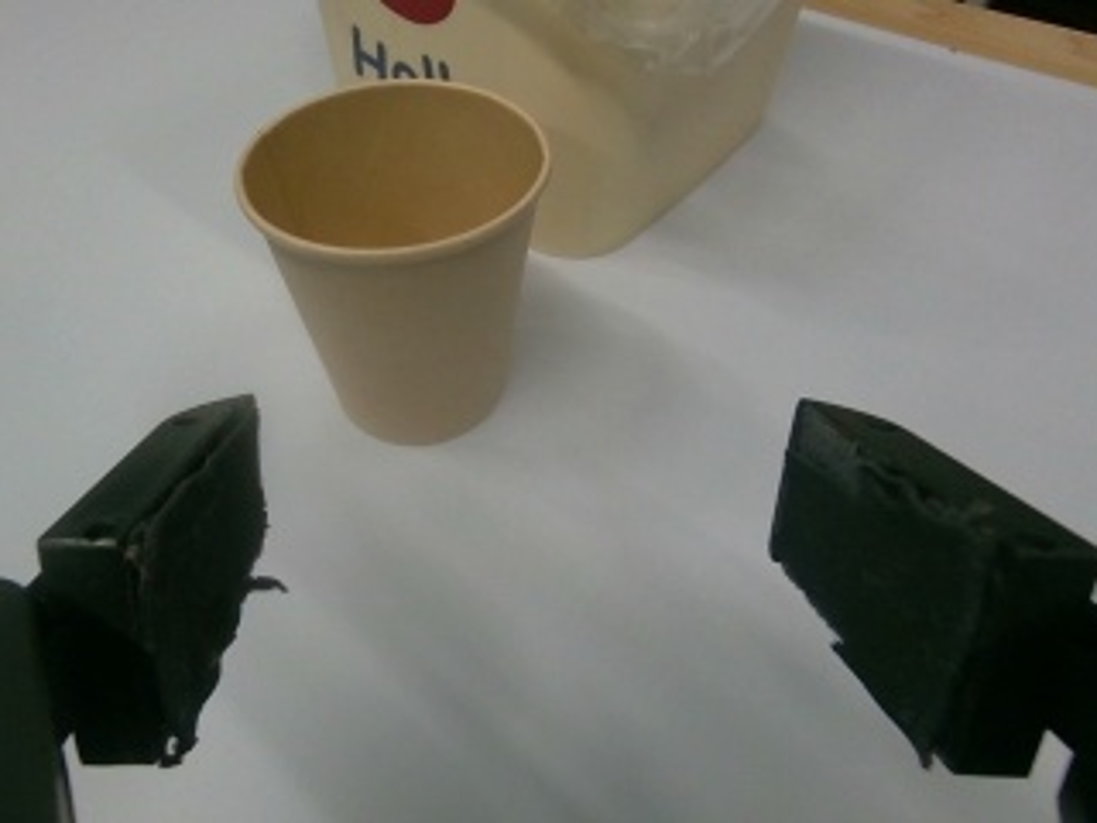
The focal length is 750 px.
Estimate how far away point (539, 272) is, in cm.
26.8
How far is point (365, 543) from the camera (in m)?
0.206
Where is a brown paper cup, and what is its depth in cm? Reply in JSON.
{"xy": [392, 176], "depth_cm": 21.7}
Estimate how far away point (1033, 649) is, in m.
0.066
